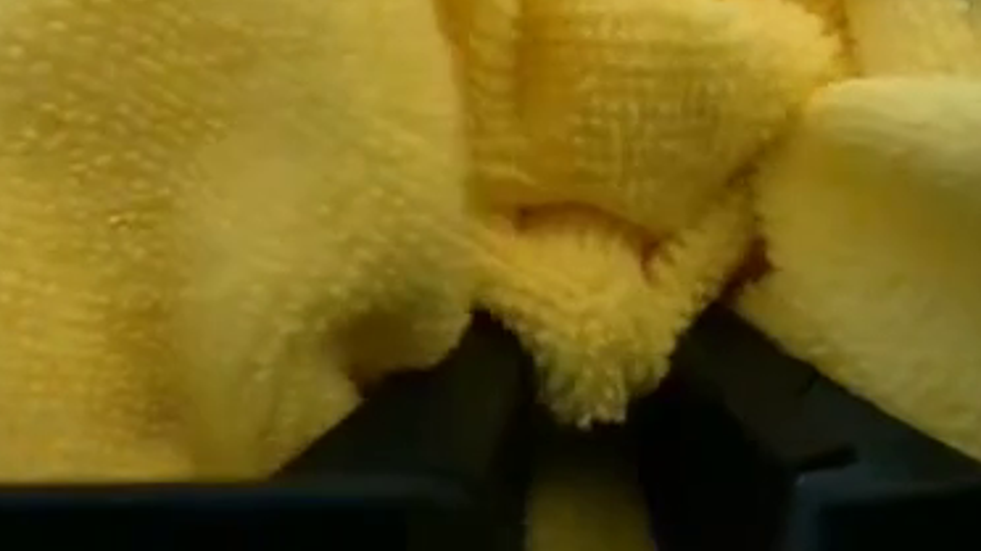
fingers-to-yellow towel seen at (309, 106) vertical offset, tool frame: Up by 36 millimetres
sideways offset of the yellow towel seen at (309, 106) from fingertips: Left by 25 millimetres
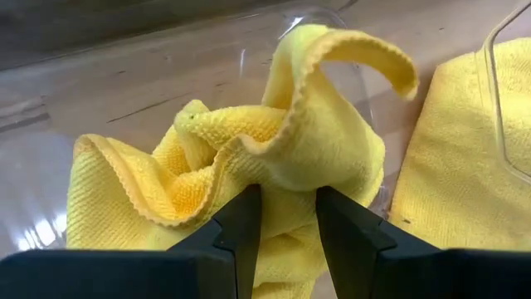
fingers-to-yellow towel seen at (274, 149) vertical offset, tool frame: Up by 26 millimetres
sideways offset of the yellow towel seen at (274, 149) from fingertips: Left by 8 millimetres
